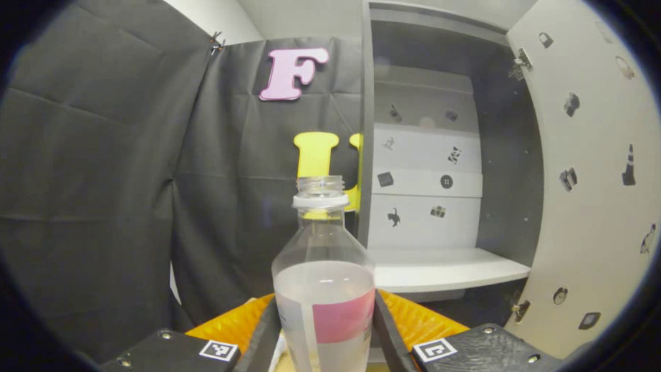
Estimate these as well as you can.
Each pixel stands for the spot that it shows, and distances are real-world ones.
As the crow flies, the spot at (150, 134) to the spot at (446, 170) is 1078 mm.
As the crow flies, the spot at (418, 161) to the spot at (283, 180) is 496 mm.
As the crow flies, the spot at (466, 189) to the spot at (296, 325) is 662 mm.
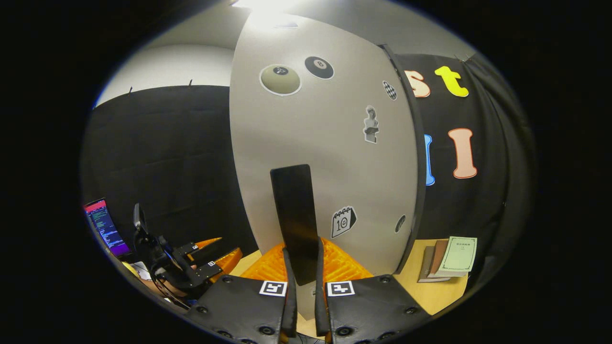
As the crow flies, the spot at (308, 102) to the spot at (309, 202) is 106 mm.
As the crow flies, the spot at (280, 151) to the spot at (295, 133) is 23 mm.
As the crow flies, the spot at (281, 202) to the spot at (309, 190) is 23 mm.
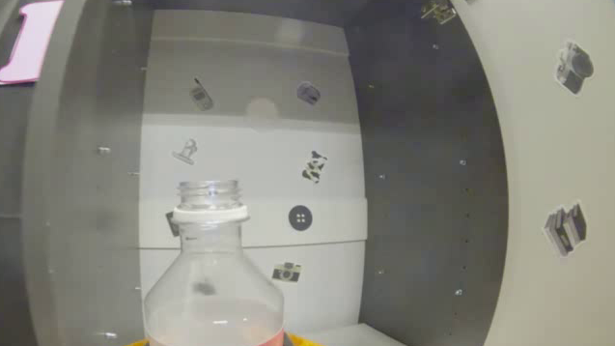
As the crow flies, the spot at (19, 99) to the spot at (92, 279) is 686 mm.
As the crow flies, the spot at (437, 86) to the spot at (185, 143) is 376 mm.
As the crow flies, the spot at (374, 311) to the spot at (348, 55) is 539 mm.
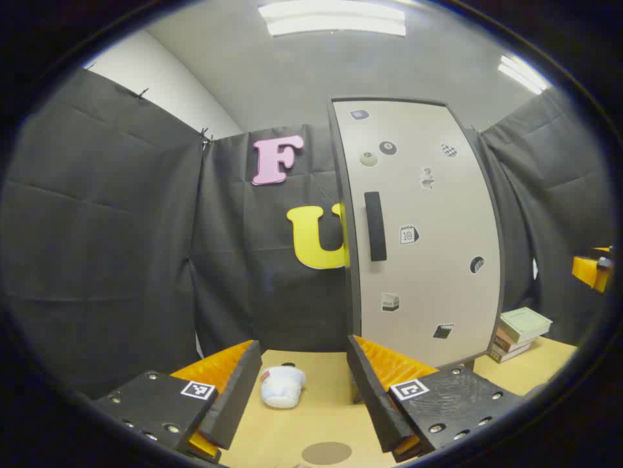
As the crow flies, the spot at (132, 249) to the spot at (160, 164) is 508 mm.
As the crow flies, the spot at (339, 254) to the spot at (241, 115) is 2672 mm.
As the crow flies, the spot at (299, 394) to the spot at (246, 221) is 876 mm.
